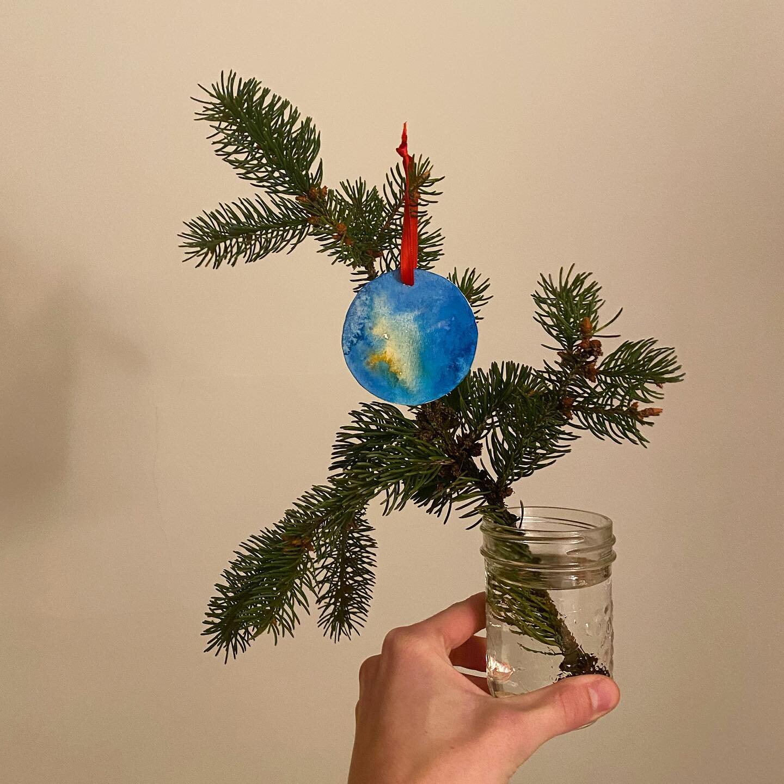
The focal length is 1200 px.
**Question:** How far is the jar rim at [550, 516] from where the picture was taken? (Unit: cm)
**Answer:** 69.4 cm

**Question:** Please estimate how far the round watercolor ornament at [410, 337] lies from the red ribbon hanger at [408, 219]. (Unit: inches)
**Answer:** 2.2 in

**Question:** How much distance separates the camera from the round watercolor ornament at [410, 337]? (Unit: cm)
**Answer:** 57.4 cm

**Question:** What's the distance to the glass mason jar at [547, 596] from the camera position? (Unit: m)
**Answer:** 0.627 m

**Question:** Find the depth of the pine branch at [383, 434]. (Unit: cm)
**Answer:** 61.2 cm

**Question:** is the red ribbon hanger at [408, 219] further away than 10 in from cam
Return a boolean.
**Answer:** true

